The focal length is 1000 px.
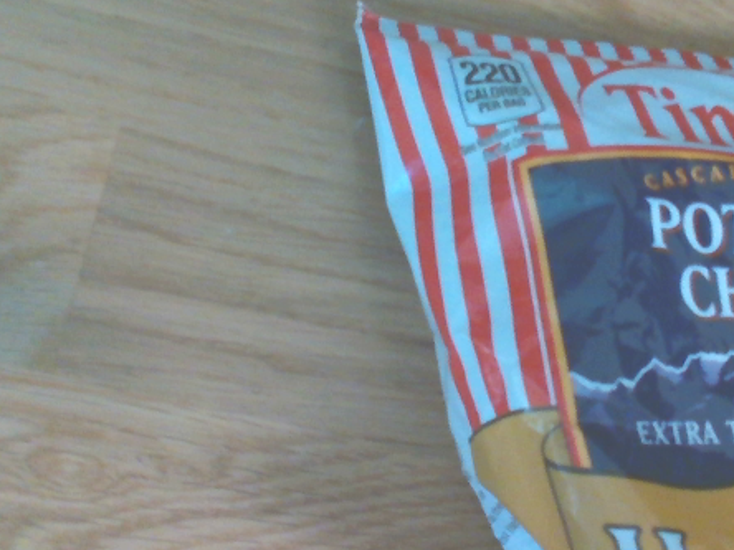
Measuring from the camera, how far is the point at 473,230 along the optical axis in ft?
0.601

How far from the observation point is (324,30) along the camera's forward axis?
0.712 ft

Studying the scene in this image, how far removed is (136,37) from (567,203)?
9.4cm

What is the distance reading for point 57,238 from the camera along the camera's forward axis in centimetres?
19.7

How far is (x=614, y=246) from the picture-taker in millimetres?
178

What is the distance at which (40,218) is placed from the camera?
19.7cm

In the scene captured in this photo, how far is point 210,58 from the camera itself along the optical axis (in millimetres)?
210

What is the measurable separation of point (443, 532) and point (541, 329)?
0.186 ft

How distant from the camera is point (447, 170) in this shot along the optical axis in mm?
189

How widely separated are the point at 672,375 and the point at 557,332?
0.068 feet

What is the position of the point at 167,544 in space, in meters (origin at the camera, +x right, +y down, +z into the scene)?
(-0.038, 0.051, 0.194)

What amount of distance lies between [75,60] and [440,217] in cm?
8.0

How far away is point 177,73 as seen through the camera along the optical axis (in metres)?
0.208

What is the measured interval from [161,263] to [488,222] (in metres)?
0.066

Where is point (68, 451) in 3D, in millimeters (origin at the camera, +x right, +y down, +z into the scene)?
(-56, 33, 192)

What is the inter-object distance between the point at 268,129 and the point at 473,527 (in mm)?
94

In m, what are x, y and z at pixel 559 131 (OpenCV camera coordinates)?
(0.036, -0.027, 0.188)

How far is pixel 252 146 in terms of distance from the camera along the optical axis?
0.209 metres
